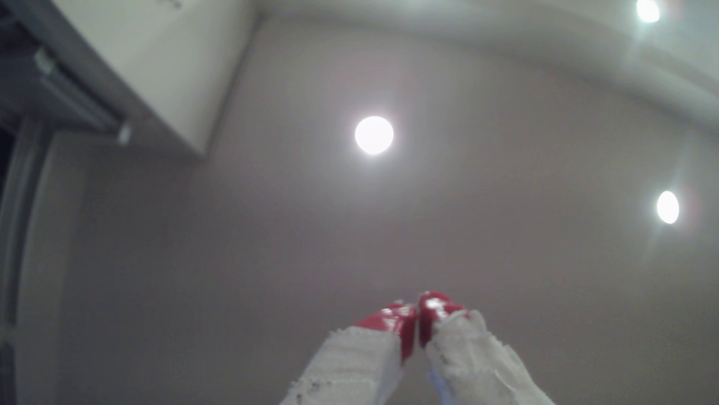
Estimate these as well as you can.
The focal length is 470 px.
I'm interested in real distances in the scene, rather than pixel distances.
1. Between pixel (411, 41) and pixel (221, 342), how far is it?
465 millimeters
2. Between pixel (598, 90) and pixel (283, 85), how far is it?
449 millimeters
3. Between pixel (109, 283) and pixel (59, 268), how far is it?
118 millimeters
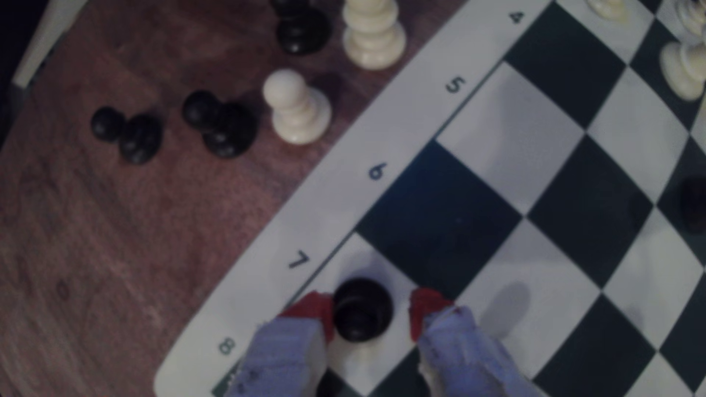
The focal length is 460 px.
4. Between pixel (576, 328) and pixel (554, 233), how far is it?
32 millimeters
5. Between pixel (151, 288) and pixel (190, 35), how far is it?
96 millimeters
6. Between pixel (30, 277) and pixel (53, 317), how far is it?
24 millimeters
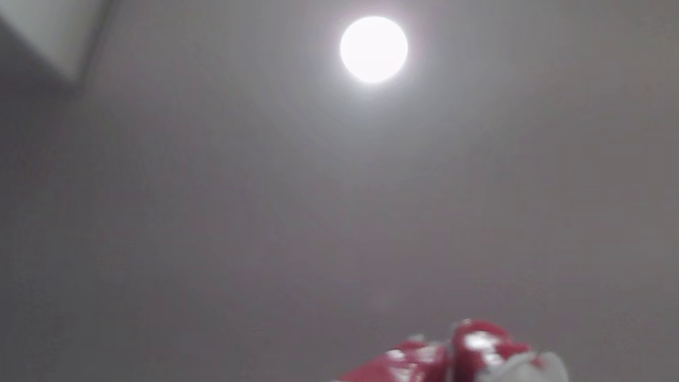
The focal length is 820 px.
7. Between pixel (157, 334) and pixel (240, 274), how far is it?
70 millimeters
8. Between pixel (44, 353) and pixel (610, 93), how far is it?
438 millimeters
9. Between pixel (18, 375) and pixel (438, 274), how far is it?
306 millimeters
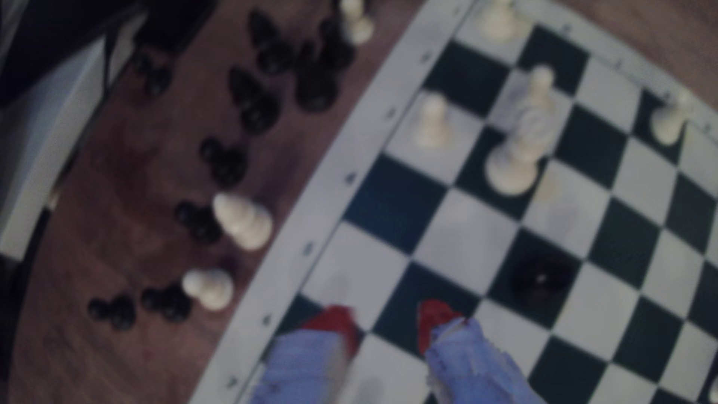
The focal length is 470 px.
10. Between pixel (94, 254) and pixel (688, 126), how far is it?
364 millimeters
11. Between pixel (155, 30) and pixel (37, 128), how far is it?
134 millimeters
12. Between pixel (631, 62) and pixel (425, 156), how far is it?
147 millimeters
